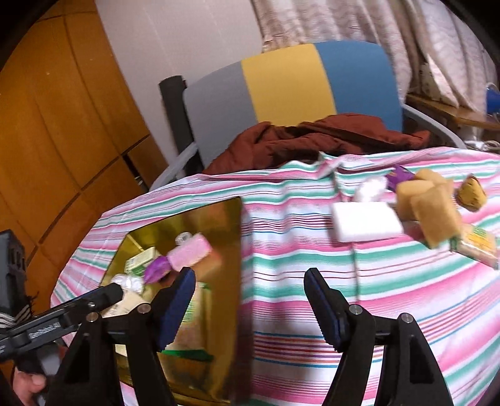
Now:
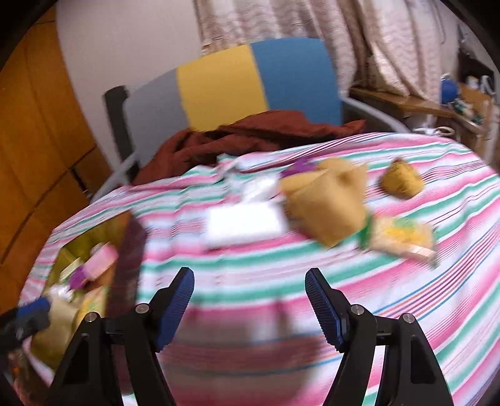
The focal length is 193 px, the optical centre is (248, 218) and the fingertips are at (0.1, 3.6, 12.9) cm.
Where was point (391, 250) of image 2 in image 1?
[470, 253]
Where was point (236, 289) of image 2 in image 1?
[371, 282]
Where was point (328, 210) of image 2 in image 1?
[443, 215]
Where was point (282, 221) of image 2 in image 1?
[399, 222]
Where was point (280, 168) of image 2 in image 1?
[379, 172]
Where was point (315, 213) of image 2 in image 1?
[428, 217]
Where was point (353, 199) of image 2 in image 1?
[453, 207]
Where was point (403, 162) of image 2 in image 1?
[475, 179]
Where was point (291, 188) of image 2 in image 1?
[409, 192]
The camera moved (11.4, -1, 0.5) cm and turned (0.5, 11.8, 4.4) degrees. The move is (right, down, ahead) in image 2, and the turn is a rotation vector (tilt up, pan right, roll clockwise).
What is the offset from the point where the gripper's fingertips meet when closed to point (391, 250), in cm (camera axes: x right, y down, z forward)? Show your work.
Match in image 1: (470, 253)
Lens distortion: too large to triangulate
Depth by eye ≈ 16.5 cm
Right of the camera ≈ 15.5 cm
Down from the camera ≈ 3.4 cm
Offset = (right, down, depth) - fingertips = (15.5, 3.4, 16.5) - (0.1, 3.6, 12.9) = (15.4, -0.2, 3.6) cm
Between the fingers? no
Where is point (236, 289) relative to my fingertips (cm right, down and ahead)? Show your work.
Match in image 1: (371, 282)
Lens distortion: too large to triangulate
Depth by eye ≈ 19.1 cm
Right of the camera ≈ -1.3 cm
Down from the camera ≈ 7.4 cm
Offset = (right, down, depth) - fingertips = (-1.3, 7.4, 19.1) - (0.1, 3.6, 12.9) = (-1.4, 3.8, 6.2) cm
Between the fingers? no
